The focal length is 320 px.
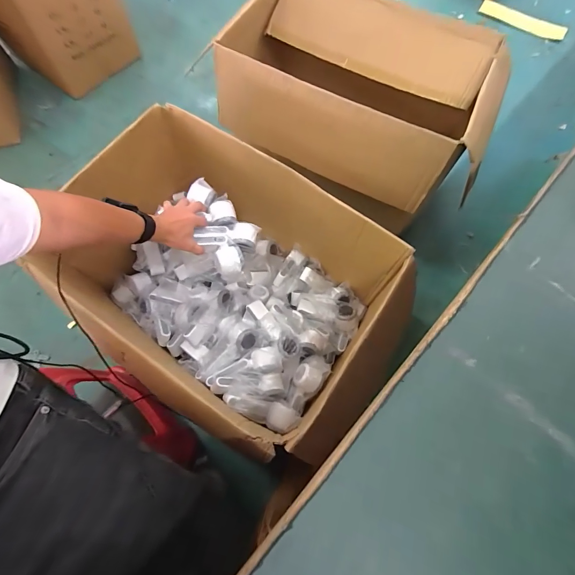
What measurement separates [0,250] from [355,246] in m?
0.665

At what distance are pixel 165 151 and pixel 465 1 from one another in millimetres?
1827

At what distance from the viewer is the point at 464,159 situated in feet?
3.203

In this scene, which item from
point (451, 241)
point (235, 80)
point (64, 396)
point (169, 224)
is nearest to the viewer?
point (64, 396)

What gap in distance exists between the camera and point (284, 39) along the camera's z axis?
0.998 m

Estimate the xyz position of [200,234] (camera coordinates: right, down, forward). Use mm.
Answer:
(-190, -115, 701)

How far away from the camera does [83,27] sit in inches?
46.02

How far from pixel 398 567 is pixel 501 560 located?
6.9 centimetres

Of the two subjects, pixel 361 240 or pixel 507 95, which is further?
pixel 507 95

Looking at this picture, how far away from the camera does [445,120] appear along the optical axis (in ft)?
3.082

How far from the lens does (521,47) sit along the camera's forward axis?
60.49 inches

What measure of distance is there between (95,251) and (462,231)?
3.956ft

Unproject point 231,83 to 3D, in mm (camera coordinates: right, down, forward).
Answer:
(-149, -541, 854)

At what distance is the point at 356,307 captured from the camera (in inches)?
34.59

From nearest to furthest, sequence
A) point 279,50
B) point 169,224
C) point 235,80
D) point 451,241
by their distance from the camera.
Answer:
point 169,224 → point 235,80 → point 279,50 → point 451,241

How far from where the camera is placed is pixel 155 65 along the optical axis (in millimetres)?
1420

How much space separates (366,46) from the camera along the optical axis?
1.029m

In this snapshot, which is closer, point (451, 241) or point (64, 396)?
point (64, 396)

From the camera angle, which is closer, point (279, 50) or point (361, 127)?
point (361, 127)

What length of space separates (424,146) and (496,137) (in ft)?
3.120

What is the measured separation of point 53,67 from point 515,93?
75.62 inches

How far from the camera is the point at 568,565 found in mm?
209

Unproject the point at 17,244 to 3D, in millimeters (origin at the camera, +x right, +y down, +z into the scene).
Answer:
(-272, -43, 323)
